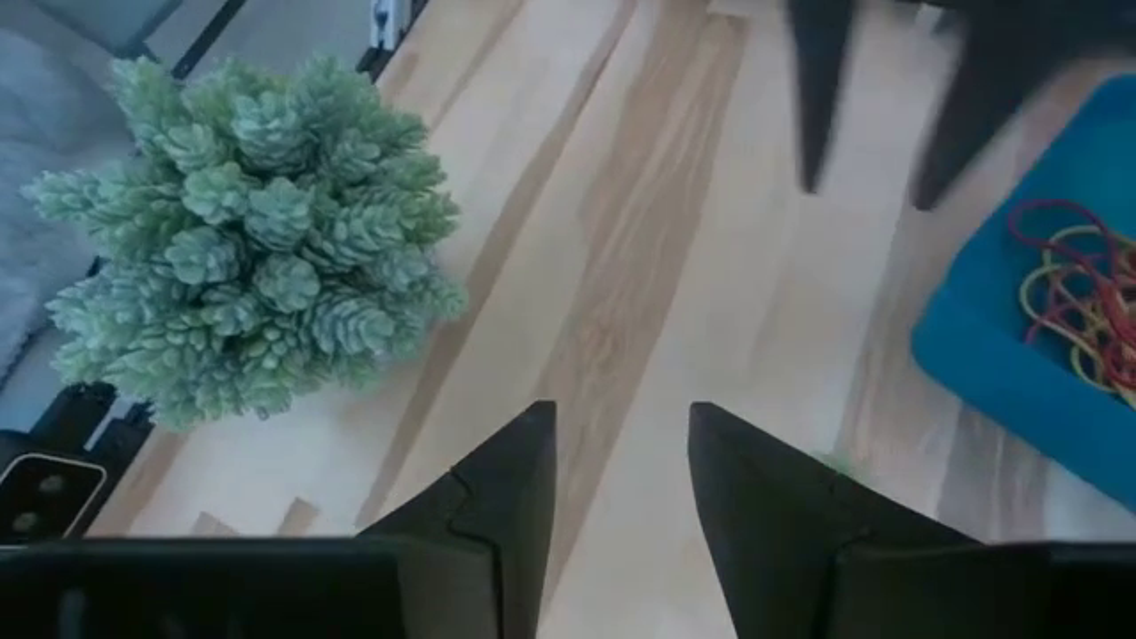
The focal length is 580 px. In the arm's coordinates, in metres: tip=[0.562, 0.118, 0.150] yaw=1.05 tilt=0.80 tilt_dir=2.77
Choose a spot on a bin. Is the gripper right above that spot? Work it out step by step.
Bin: at (1048, 302)
Where the gripper would land: (648, 513)
Error right in the picture ≈ 0.177 m
Error up in the picture ≈ 0.084 m
Picture right, in the arm's axes = (cos(yaw), sin(yaw)) = (cos(1.05), sin(1.05)) = (0.498, 0.867)
Picture up, in the arm's axes = (-sin(yaw), cos(yaw)) = (-0.867, 0.498)
Move = error right × picture right + error up × picture up = 0.177 × (0.498, 0.867) + 0.084 × (-0.867, 0.498) = (0.015, 0.195) m
Target = tip + move = (0.562, 0.118) + (0.015, 0.195) = (0.577, 0.313) m
Distance to move = √(0.015² + 0.195²) = 0.196 m
Lined up (within 0.02 m)? 0.196 ≥ 0.02, so no
